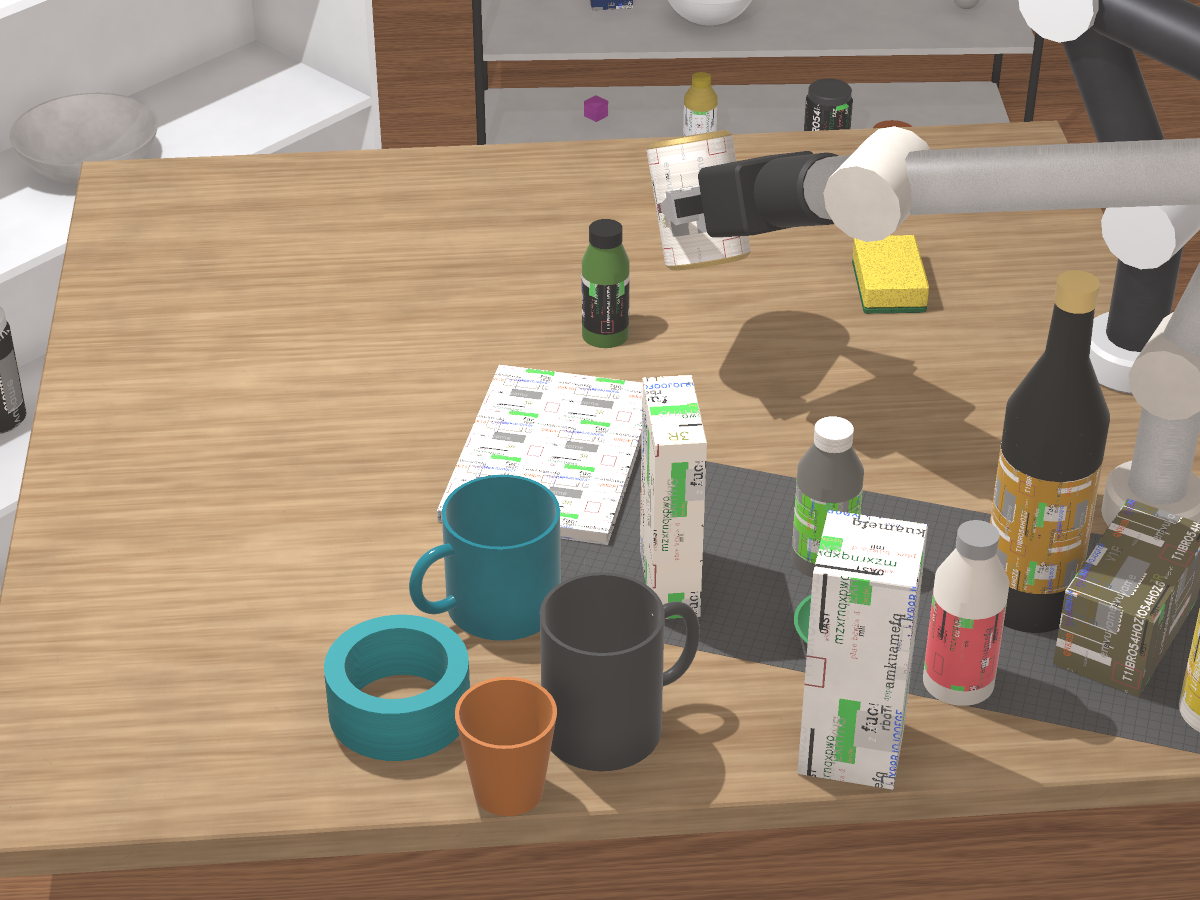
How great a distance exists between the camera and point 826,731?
5.244 ft

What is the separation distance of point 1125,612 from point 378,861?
40.46 inches

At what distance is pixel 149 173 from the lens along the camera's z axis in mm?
2299

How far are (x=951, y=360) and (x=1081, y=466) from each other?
0.399 meters

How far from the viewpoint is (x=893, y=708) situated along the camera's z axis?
1.571 metres

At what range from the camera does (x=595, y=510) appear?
1849mm

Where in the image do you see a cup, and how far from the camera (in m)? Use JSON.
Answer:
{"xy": [506, 724], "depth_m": 1.615}

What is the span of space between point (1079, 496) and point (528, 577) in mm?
417

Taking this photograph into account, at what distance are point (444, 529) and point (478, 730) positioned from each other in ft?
0.588

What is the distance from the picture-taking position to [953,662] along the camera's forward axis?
166.3cm

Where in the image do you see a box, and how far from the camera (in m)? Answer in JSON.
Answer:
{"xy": [860, 647], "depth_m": 1.544}

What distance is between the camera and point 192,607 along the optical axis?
177.4 cm

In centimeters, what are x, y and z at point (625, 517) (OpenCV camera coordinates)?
(2.1, 5.6, 186.2)

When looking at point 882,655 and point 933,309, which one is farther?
point 933,309

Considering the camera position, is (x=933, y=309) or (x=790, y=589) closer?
(x=790, y=589)

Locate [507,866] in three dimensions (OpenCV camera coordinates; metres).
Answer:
(-0.099, 0.444, 2.403)

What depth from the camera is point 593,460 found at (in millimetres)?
1902

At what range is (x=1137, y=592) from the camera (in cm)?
167.3

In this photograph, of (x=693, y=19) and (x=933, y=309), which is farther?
(x=693, y=19)
